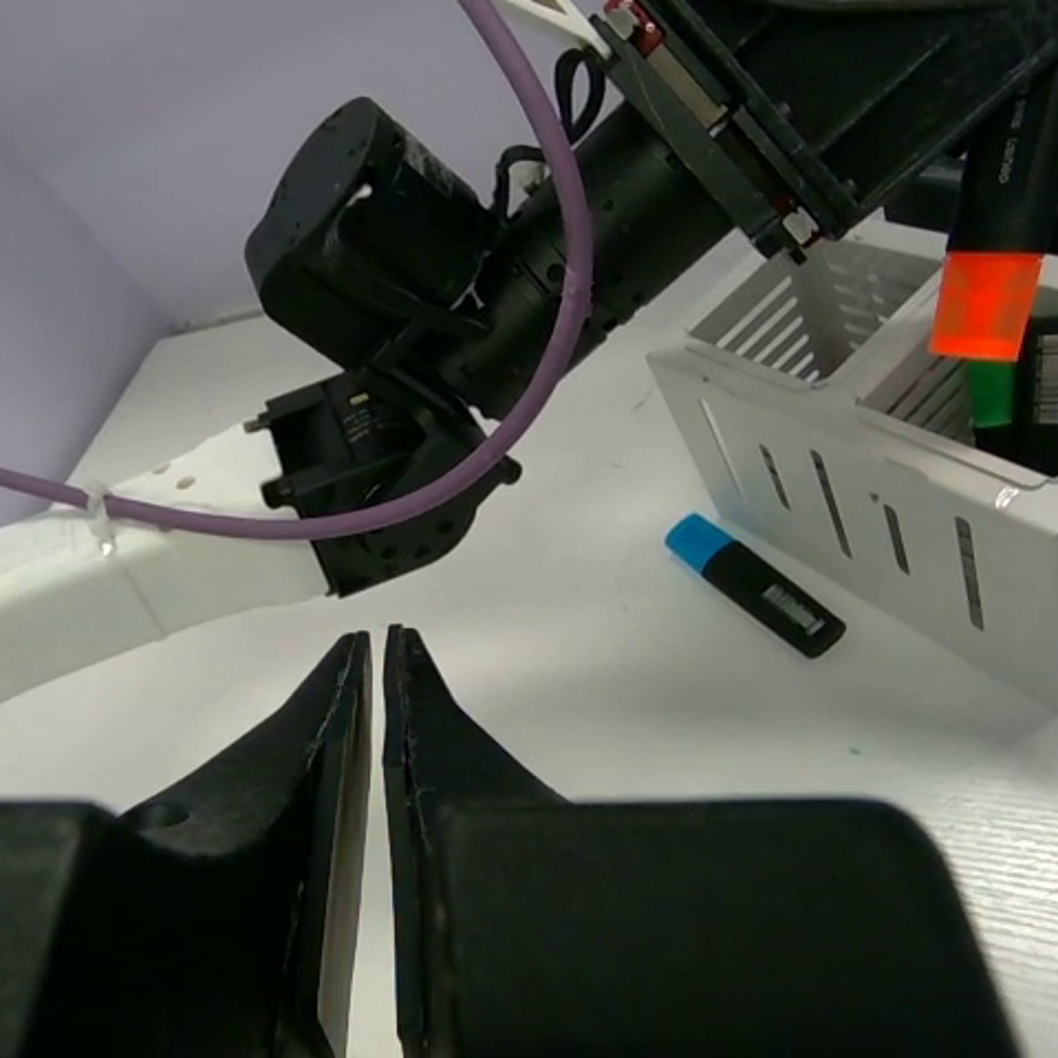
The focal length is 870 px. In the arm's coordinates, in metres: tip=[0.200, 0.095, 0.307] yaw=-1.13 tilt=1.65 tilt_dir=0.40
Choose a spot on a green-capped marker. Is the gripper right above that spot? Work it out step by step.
Green-capped marker: at (1001, 397)
Spot straight below the gripper: (773, 1051)
Gap right in the picture ≈ 0.162 m
Gap up in the picture ≈ 0.171 m
Picture right, in the arm's axes = (cos(yaw), sin(yaw)) = (cos(-1.13), sin(-1.13)) = (0.427, -0.904)
Picture up, in the arm's axes = (-sin(yaw), cos(yaw)) = (0.904, 0.427)
Move = gap right × picture right + gap up × picture up = 0.162 × (0.427, -0.904) + 0.171 × (0.904, 0.427) = (0.224, -0.073) m
New position = tip + move = (0.200, 0.095) + (0.224, -0.073) = (0.424, 0.022) m
Distance to move = √(0.224² + (-0.073)²) = 0.236 m
Lined up (within 0.02 m)? 0.236 ≥ 0.02, so no
